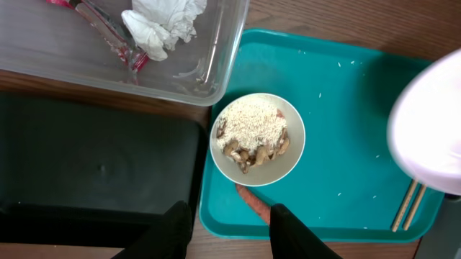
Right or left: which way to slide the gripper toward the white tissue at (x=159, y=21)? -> left
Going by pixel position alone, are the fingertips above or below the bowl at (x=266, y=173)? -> below
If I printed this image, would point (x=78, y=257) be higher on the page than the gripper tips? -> no
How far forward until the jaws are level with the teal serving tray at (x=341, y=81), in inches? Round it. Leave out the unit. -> 10
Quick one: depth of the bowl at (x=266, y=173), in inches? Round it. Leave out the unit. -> 12
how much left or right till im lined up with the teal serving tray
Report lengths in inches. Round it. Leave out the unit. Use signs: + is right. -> 6
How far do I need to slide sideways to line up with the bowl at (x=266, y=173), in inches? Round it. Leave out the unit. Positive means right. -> 2
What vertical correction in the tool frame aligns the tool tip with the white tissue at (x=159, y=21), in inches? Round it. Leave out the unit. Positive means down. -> -3
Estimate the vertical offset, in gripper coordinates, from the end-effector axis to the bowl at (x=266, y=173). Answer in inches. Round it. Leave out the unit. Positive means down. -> 5
